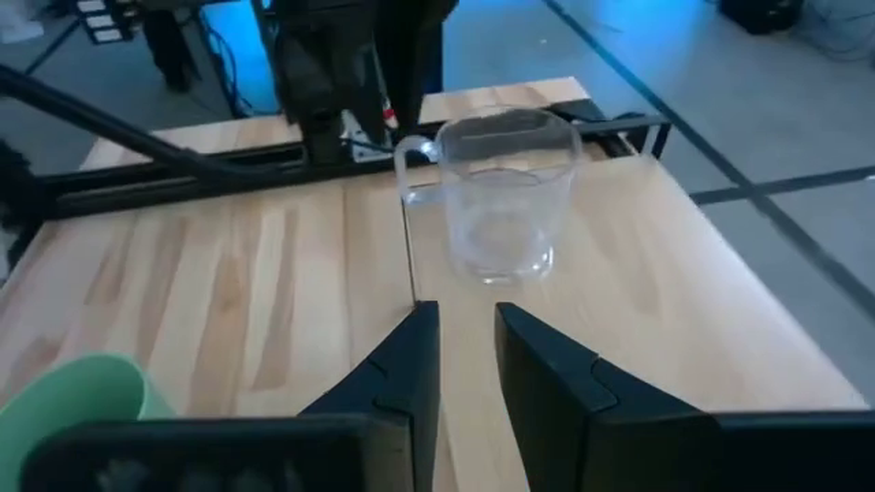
Prompt: does the tool need to go right to center on the green cup at (96, 390)
(yes/no)
Response: No

Prompt: if the hand moves 5.8 cm straight ahead, does it still fall short of the green cup at (96, 390)
(yes/no)
Response: Yes

Prompt: Going by the picture from the wrist, should the gripper shift up or shift down to point at the green cup at (96, 390)?
Response: Down

